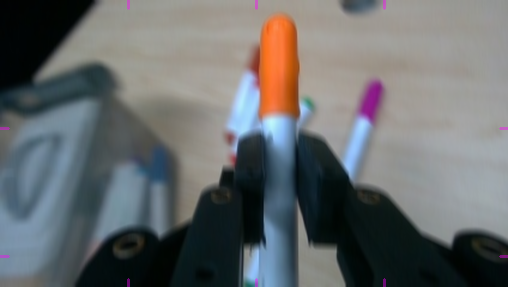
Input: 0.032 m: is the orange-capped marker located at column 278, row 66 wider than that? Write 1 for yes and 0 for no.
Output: 0
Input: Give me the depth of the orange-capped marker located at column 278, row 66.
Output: 0.104 m or so.
